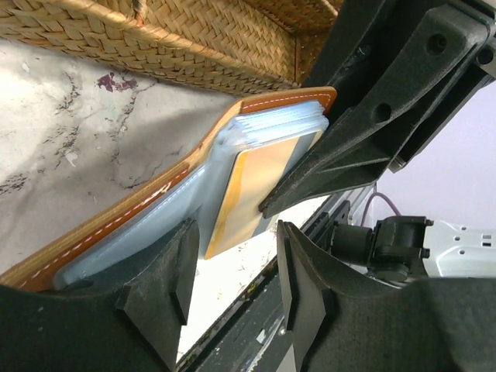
On the horizontal axis of the image, the gripper is positioned relative to the leather cover at 33,273 on the right.
depth from camera, the leather cover at 33,273 vs the woven straw basket at 235,46: closer
In this shot, the vertical image direction of the woven straw basket at 235,46 with respect to the leather cover at 33,273 is up.
